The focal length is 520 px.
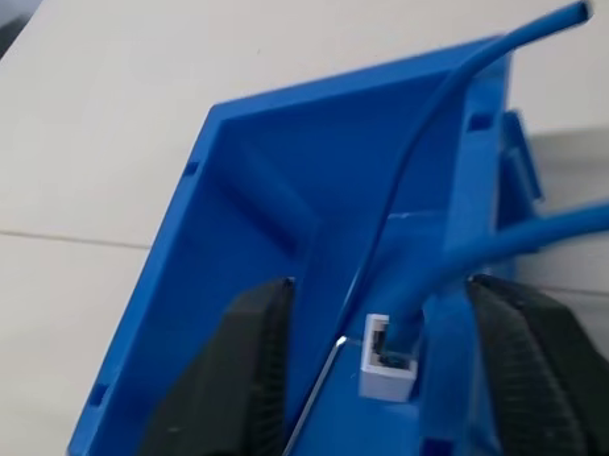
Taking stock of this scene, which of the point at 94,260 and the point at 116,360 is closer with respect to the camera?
the point at 116,360

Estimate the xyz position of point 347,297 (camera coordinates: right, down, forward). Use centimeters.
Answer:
(1.9, 3.0, 22.6)

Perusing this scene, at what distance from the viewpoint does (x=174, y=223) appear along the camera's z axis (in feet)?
0.653

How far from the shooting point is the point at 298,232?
249 millimetres

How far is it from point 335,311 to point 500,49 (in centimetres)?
12.8

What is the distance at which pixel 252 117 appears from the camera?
205mm

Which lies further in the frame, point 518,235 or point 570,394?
point 518,235

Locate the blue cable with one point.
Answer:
(534, 233)

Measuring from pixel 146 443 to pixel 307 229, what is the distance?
0.192 m

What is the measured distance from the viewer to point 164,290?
0.192 m

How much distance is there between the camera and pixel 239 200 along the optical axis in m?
0.221

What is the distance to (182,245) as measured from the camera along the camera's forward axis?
0.198m

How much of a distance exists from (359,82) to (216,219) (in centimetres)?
7.9

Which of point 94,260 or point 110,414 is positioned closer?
point 110,414

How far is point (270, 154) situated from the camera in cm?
22.2

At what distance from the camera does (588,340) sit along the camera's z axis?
0.069 metres

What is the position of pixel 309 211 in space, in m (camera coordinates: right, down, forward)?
(0.002, -0.008, 0.249)
